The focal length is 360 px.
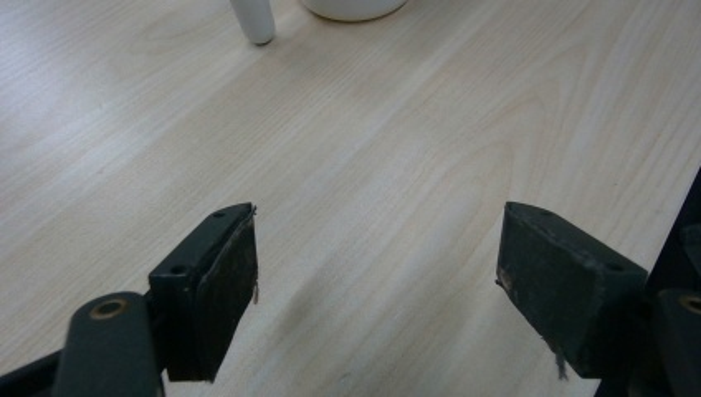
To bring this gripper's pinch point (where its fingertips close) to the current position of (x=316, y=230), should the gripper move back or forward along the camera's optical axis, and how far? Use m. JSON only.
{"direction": "forward", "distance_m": 0.023}

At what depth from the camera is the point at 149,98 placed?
0.593 ft

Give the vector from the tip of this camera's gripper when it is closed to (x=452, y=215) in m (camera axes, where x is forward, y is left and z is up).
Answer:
(0.022, -0.029, 0.001)

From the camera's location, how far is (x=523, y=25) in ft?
0.607

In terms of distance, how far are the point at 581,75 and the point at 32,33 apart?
1.015ft

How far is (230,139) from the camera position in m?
0.163

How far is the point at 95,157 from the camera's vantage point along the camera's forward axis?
0.537 feet

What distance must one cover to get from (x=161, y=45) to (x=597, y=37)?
23.1 centimetres

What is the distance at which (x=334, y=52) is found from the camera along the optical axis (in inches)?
7.33

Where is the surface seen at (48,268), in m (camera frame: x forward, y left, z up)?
(0.138, 0.117, -0.027)

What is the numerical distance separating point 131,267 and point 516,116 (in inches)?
6.64

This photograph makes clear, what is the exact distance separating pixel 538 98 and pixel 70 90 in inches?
9.27

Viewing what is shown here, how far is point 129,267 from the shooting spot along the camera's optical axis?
13.5 centimetres

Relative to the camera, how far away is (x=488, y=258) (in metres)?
0.126

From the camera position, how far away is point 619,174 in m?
0.138

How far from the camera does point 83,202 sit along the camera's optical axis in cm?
15.2

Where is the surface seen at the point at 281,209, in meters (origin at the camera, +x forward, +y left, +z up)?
(0.142, 0.027, -0.004)

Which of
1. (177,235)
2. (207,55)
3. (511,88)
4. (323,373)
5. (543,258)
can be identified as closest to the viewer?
(543,258)

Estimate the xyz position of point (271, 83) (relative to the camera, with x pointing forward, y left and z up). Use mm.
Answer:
(178, 39, 57)

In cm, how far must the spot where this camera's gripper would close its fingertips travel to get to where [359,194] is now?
3.2

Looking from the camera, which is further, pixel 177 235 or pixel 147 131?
pixel 147 131

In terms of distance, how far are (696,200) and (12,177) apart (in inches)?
11.11

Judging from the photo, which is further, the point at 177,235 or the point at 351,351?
the point at 177,235

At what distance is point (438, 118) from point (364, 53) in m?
0.056

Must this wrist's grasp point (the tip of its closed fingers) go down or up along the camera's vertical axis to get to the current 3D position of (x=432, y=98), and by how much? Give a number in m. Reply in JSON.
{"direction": "up", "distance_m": 0.054}

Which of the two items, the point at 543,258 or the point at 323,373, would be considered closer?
the point at 543,258

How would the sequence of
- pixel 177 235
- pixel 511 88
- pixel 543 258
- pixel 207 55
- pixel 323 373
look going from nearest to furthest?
pixel 543 258 → pixel 323 373 → pixel 177 235 → pixel 511 88 → pixel 207 55
